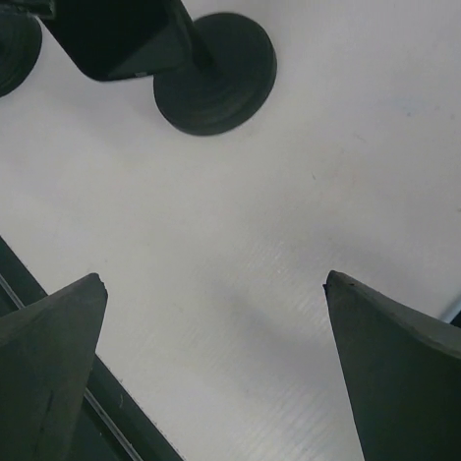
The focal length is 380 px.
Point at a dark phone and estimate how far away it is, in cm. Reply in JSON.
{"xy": [118, 37], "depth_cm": 21.8}
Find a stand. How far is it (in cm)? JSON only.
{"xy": [3, 47], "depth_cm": 42.6}
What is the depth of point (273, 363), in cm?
26.8
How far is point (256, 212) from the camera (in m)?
0.296
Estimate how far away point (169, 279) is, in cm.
31.1
